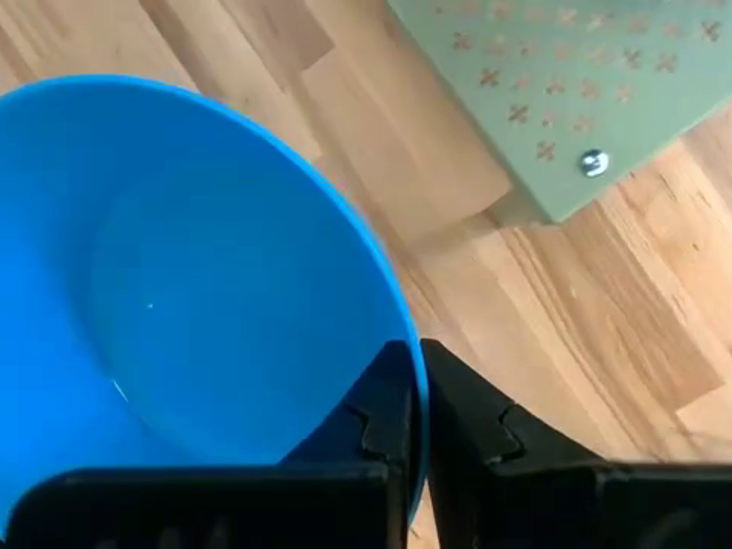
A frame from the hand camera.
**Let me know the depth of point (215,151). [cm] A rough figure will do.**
Approx. 11 centimeters

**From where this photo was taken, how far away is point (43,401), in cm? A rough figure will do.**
Approx. 14 centimeters

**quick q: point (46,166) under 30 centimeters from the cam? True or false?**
True

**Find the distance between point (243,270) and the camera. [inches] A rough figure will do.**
Approx. 5 inches

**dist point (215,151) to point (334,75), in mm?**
Approx. 220 millimeters

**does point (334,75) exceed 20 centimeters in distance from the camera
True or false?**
True

